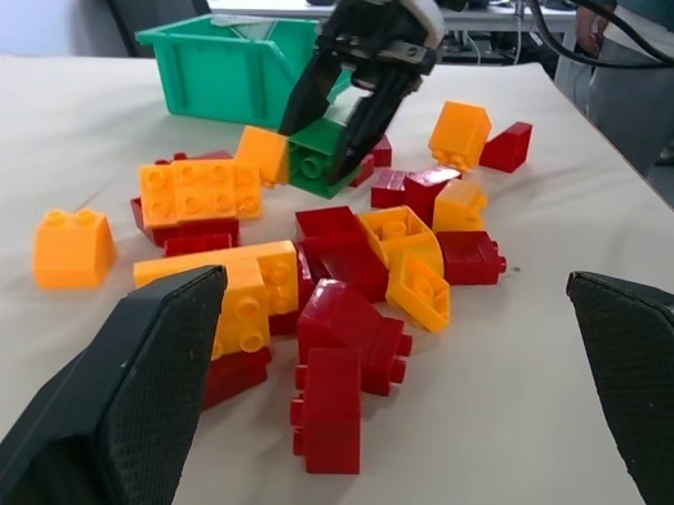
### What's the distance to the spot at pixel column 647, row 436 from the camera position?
Maybe 2.9in.

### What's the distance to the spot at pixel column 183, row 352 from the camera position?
Maybe 3.2in.

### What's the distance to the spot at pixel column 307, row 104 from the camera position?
Maybe 12.2in.

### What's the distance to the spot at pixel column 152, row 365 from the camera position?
Maybe 2.7in.

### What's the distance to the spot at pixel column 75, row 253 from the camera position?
Maybe 11.0in.

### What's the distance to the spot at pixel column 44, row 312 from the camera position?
Maybe 10.6in.

